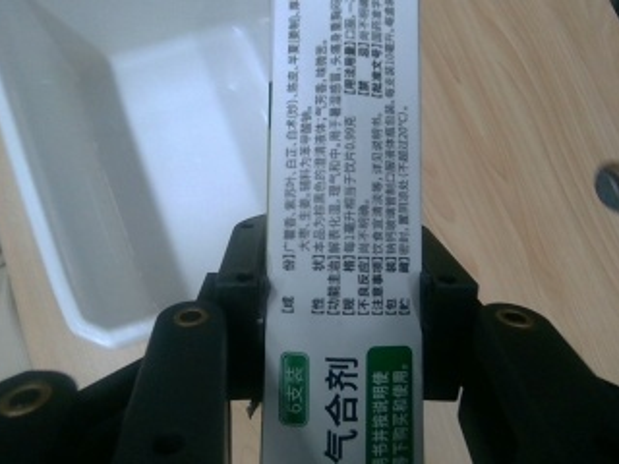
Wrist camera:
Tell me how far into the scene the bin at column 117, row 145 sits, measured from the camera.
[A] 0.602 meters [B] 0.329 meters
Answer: [B]
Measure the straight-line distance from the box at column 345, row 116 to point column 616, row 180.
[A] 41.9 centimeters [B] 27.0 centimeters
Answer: [A]
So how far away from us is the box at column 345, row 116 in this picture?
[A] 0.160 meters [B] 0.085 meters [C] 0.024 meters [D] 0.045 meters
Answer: [B]
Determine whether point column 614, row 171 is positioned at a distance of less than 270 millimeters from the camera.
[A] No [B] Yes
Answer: [A]
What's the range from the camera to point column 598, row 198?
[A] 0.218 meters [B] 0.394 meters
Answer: [B]
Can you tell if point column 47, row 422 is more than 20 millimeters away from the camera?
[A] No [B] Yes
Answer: [B]
